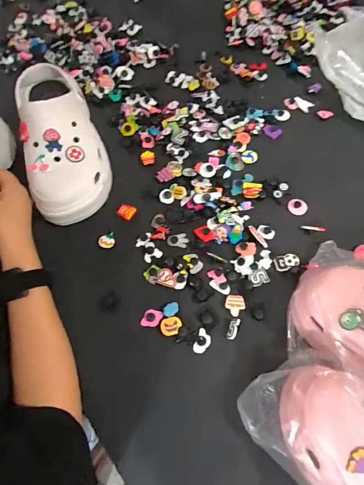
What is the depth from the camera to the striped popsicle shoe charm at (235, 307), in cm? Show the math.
Edge pixels: (235, 295), (235, 317)
True size across the line of sight: about 2.9 cm
Size in the image = 317 - 295 = 22 px
Focal length: about 330 px
Depth = focal length * true size / size in the image = 330 * 2.9 / 22 = 43.5 cm
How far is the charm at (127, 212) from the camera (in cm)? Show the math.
Edge pixels: (119, 206), (133, 217)
True size across the line of sight: about 2.6 cm
Size in the image = sqrt((133 - 119)^2 + (217 - 206)^2) = 18 px
Depth = focal length * true size / size in the image = 330 * 2.6 / 18 = 47.7 cm
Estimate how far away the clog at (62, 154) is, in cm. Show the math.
Edge pixels: (39, 63), (79, 222)
True size across the line of sight: about 24.0 cm
Size in the image = sqrt((79 - 39)^2 + (222 - 63)^2) = 164 px
Depth = focal length * true size / size in the image = 330 * 24.0 / 164 = 48.3 cm
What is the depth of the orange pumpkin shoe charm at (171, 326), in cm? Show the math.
Edge pixels: (159, 326), (182, 326)
True size across the line of sight: about 2.8 cm
Size in the image = 182 - 159 = 23 px
Depth = focal length * true size / size in the image = 330 * 2.8 / 23 = 40.2 cm
